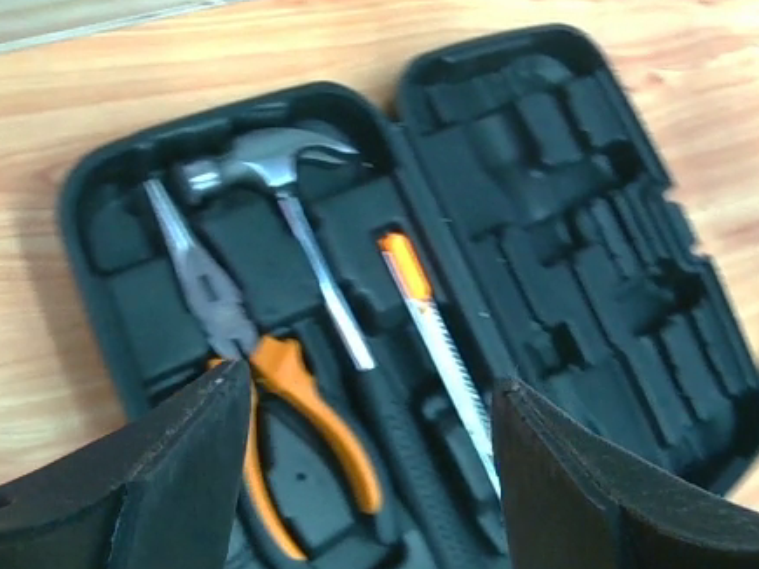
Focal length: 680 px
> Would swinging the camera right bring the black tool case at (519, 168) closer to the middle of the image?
Yes
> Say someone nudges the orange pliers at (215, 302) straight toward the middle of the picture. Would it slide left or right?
Right
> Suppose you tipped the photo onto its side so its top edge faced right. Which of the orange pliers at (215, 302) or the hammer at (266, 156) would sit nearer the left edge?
The orange pliers
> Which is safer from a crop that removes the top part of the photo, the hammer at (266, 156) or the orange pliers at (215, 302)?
The orange pliers
